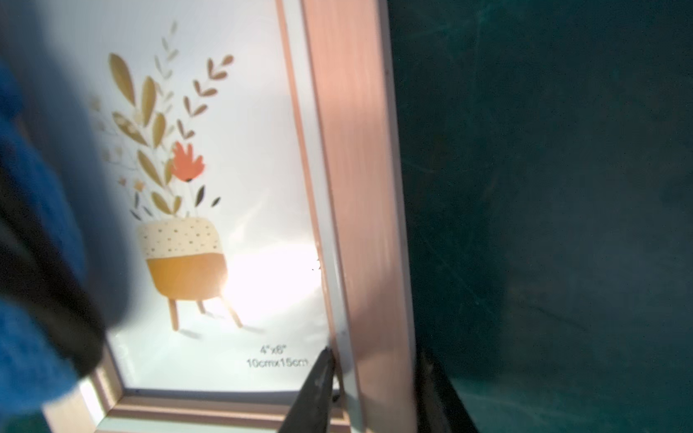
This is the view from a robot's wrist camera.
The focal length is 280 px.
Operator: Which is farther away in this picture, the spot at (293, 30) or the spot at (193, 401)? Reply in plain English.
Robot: Looks like the spot at (193, 401).
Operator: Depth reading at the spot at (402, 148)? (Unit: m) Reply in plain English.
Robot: It's 0.08 m away.
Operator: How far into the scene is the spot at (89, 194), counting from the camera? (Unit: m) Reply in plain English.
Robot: Maybe 0.10 m.
